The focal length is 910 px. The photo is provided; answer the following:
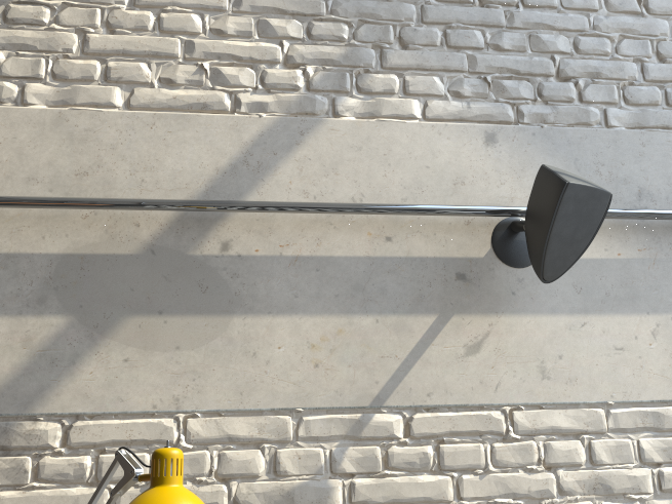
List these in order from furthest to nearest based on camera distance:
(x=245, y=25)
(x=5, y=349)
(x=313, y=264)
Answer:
(x=245, y=25) → (x=313, y=264) → (x=5, y=349)

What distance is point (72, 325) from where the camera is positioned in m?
2.24

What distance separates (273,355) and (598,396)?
86 cm

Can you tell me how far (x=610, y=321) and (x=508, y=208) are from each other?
412mm

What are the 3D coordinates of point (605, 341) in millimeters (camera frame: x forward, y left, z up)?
(2428, -723, -239)

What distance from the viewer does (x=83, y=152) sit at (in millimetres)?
2357

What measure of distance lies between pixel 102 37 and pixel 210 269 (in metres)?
0.71

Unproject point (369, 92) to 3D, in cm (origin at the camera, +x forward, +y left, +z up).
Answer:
(252, -9, 45)

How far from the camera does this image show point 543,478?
2311mm

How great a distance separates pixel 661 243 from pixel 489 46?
749mm

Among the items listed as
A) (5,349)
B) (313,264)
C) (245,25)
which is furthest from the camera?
(245,25)

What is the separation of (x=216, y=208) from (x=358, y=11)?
74cm

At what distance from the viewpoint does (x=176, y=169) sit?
93.8 inches

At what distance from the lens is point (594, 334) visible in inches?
95.6

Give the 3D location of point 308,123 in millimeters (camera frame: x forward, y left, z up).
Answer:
(2468, 76, 351)

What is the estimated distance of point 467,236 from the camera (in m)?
2.45

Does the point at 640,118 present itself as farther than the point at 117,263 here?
Yes

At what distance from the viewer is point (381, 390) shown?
2309 millimetres

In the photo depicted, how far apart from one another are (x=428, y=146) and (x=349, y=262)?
407 mm

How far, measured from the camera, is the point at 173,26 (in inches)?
97.8

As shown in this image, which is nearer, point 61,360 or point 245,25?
point 61,360

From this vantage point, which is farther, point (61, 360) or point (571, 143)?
point (571, 143)

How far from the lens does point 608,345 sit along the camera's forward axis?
243 centimetres
